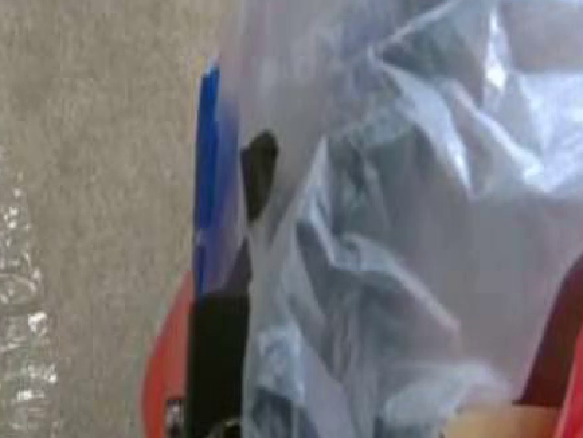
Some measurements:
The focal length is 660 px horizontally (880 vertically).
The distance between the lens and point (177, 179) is 53.4 centimeters.
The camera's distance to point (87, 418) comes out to 42.0 centimeters.
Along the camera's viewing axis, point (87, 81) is 52.9 centimeters out.
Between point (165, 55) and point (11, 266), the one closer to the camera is point (11, 266).
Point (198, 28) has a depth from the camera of 61.4 centimeters.
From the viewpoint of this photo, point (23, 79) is 50.0 centimeters away.
